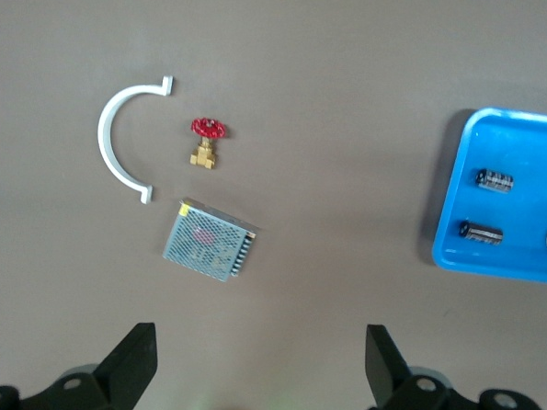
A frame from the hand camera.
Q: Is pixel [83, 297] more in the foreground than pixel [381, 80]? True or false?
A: False
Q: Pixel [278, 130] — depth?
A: ~22.3 inches
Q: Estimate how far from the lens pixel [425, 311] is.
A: ~25.1 inches
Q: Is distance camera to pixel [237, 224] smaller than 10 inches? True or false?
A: False
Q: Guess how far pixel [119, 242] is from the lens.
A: ~24.4 inches
